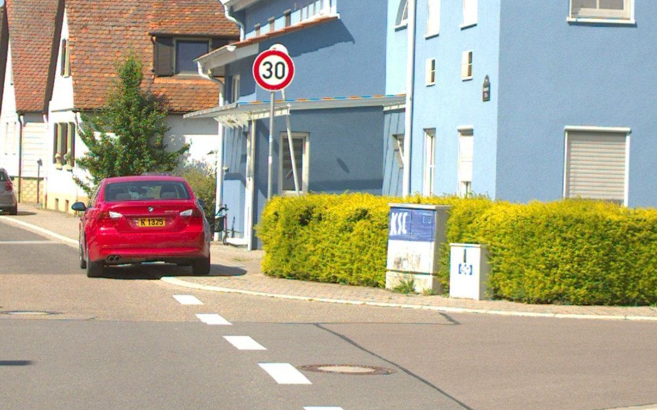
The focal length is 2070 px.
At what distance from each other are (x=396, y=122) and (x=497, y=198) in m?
10.4

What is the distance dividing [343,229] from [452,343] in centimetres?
823

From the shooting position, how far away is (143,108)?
59868 millimetres

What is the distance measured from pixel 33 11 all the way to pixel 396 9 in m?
38.9

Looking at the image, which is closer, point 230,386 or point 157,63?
point 230,386

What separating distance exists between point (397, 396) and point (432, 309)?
29.8 feet

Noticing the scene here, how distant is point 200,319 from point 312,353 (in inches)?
157

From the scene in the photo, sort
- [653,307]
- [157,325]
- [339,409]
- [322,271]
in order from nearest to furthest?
[339,409]
[157,325]
[653,307]
[322,271]

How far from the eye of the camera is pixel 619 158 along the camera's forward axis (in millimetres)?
29608

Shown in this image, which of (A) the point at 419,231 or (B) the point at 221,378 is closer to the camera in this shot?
(B) the point at 221,378

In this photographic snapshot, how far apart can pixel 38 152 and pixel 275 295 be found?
49716 mm

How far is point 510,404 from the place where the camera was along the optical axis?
47.5 feet

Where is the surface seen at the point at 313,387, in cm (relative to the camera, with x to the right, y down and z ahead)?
(-11, 133, 1511)

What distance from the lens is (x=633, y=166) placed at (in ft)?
97.2

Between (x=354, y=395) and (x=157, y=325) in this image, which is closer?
(x=354, y=395)

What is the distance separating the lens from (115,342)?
1864 cm

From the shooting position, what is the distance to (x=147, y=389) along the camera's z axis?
14691mm

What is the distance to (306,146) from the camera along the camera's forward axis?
4135 centimetres

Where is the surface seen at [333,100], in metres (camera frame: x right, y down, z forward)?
(0.07, -1.76, 35.08)

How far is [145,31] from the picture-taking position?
6222 centimetres

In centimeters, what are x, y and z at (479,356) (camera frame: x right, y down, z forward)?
(131, 131, 1806)

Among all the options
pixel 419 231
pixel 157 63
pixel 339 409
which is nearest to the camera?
pixel 339 409

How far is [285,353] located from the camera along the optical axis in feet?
59.0
